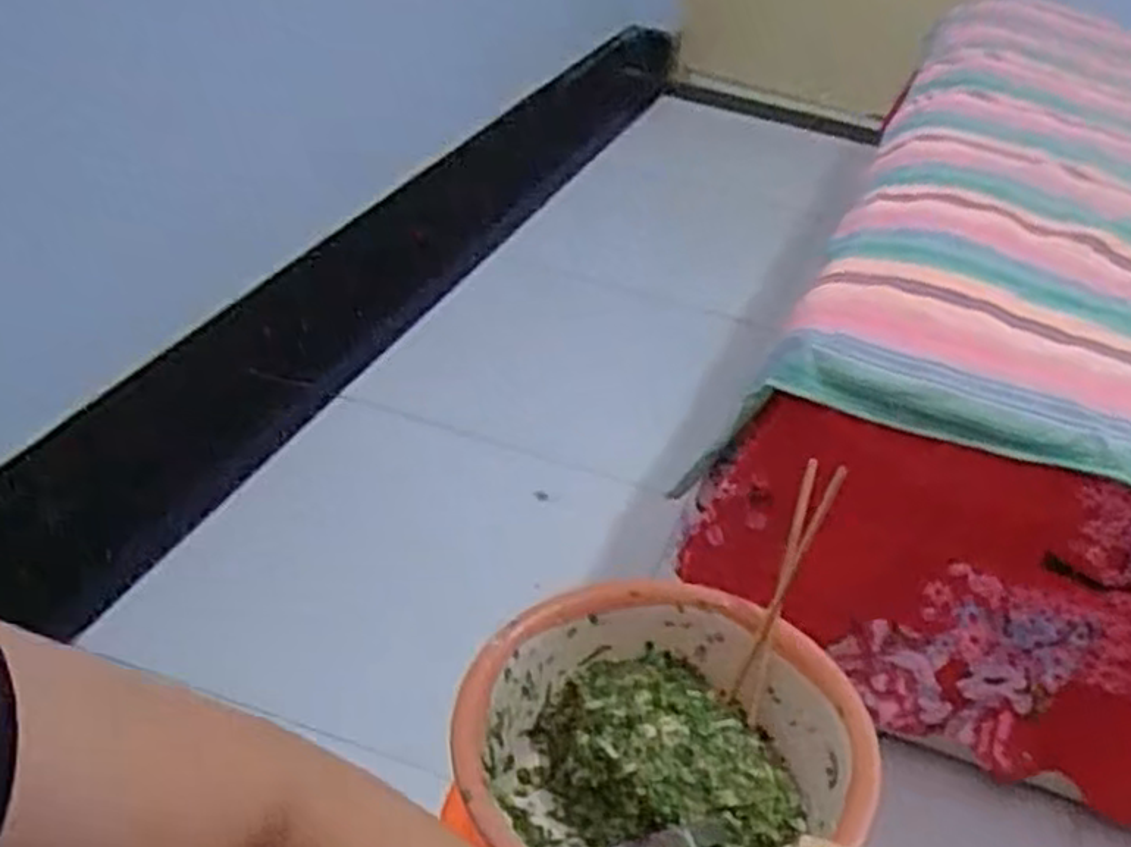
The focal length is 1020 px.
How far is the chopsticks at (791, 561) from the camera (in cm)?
79.1
